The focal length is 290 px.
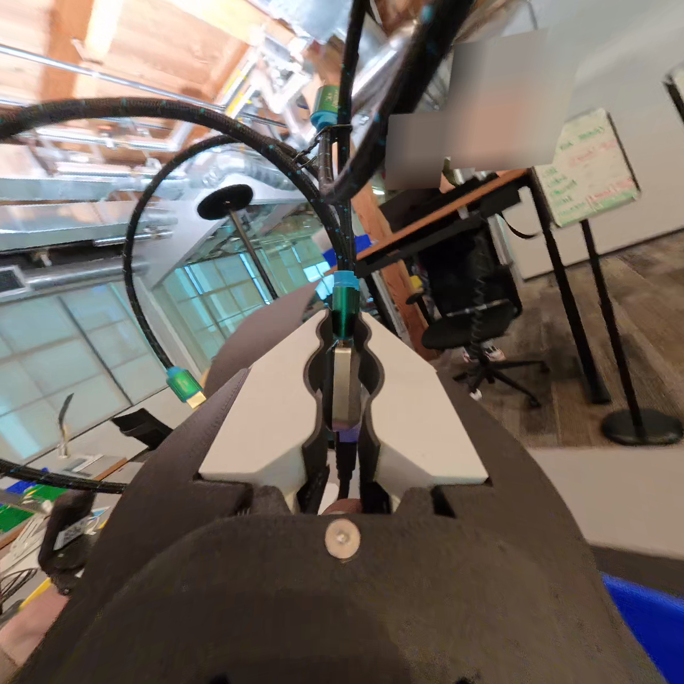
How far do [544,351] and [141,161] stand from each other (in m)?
4.301

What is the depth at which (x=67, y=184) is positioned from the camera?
8.029 feet

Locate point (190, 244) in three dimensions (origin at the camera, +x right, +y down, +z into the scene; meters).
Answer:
(-2.137, -1.373, 4.045)

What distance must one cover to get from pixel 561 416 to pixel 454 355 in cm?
132.4

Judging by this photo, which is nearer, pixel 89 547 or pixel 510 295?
pixel 89 547

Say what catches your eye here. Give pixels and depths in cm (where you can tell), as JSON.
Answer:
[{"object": "black braided cable", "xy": [222, 118]}, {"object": "small grey metal switch", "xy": [342, 388], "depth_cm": 12.8}, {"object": "green hdmi plug", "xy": [343, 311], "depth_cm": 13.2}]

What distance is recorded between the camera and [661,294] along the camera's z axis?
2097 mm

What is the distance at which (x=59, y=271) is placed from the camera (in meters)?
3.856

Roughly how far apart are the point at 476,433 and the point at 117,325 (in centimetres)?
621.2

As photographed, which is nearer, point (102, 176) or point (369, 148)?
point (369, 148)

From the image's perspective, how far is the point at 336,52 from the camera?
8.809 feet

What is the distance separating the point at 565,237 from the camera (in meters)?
3.513

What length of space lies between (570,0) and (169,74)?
3881mm

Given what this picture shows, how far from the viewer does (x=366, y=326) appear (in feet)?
0.386

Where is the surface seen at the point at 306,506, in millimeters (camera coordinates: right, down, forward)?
(-17, 78, 137)

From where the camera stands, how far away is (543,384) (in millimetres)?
1754

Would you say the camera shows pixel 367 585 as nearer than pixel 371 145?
Yes

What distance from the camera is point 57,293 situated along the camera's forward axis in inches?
173.67
